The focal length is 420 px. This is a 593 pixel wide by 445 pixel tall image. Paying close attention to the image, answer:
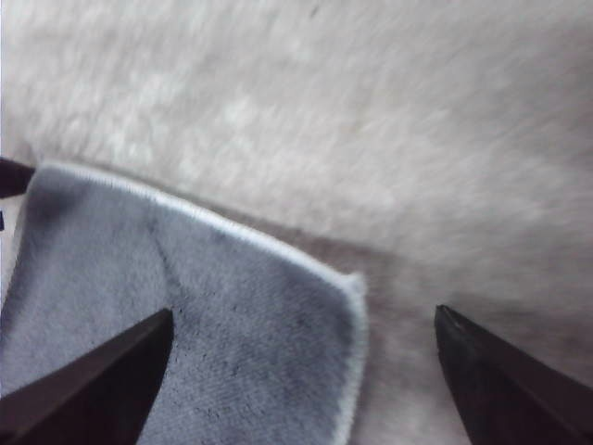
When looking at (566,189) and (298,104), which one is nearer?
(566,189)

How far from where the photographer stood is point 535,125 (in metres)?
0.132

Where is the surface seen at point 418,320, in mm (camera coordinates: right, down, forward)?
(37, 32, 135)

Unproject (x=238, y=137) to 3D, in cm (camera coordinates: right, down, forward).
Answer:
(-3.1, -4.0, 19.8)

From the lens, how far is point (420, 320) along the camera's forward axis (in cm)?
13.5

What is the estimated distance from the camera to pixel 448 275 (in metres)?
0.134

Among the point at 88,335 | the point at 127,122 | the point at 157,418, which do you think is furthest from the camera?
the point at 127,122

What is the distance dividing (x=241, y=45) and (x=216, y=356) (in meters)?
0.151

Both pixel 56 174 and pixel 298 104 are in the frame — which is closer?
pixel 298 104

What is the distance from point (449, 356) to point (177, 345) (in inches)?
4.70

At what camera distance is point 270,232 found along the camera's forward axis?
0.571 ft

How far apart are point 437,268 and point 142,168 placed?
0.169 meters

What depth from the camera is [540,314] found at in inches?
4.66

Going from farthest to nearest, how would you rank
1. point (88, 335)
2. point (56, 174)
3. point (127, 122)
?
1. point (56, 174)
2. point (127, 122)
3. point (88, 335)

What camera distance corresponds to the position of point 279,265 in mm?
168

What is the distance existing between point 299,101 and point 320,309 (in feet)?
0.297

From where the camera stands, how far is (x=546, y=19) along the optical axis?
0.139 metres

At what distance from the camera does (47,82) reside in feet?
1.042

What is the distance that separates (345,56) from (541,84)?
0.077 meters

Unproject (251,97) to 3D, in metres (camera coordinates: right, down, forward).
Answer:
(-0.025, -0.059, 0.200)

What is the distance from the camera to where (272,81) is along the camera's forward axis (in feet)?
0.643

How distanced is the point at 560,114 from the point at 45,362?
26.6 cm

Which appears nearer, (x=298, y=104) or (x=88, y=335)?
(x=298, y=104)
